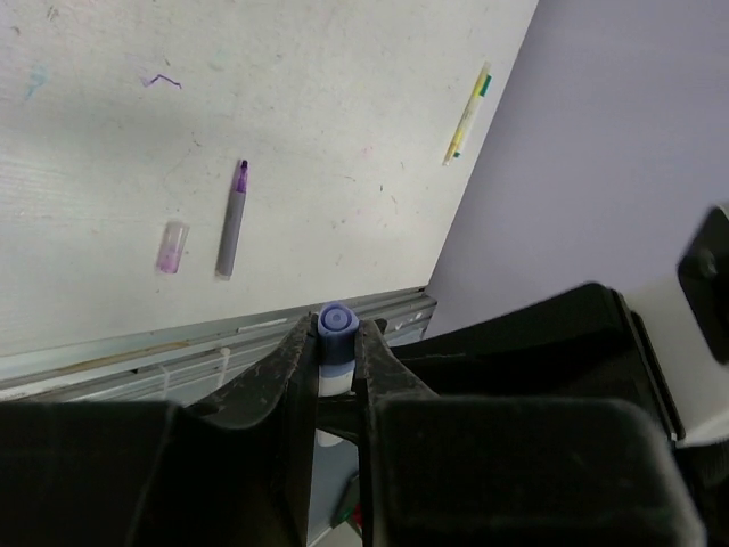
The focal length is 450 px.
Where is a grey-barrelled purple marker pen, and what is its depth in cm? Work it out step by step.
Position in the image: (234, 215)
Endpoints: (223, 275), (243, 161)
Size in the image = √((243 - 223)² + (275 - 161)²) = 116 px
True size ≈ 9.9 cm
Depth = focal length × true size / size in the image = 450 × 9.9 / 116 = 38.4 cm
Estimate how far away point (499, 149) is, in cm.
78.1
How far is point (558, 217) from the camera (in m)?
0.75
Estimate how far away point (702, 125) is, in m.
0.63
